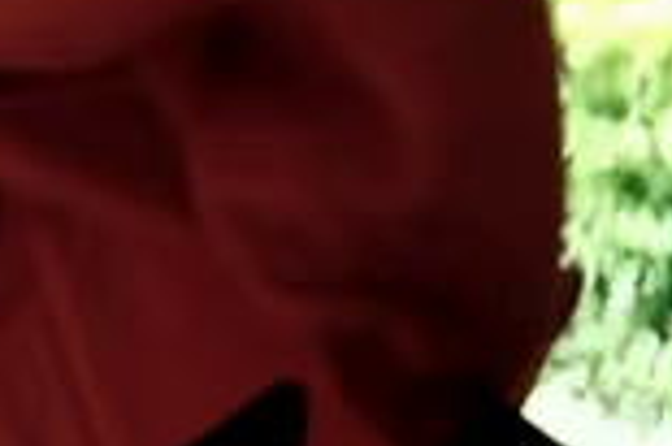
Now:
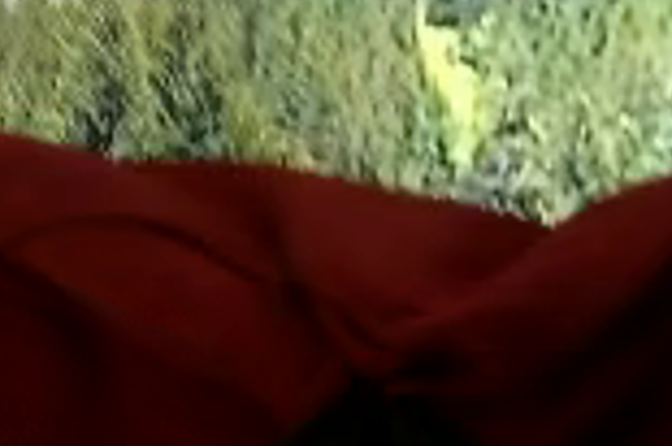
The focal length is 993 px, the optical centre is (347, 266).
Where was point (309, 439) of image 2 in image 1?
on the gripper
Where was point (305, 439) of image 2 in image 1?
on the gripper
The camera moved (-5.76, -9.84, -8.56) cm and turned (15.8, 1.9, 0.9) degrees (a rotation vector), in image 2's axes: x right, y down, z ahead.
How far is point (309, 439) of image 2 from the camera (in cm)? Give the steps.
In image 1: it moves with the camera, so can't triangulate
Depth by eye ≈ 13.7 cm
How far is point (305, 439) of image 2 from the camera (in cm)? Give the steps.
In image 1: it moves with the camera, so can't triangulate
Depth by eye ≈ 13.7 cm
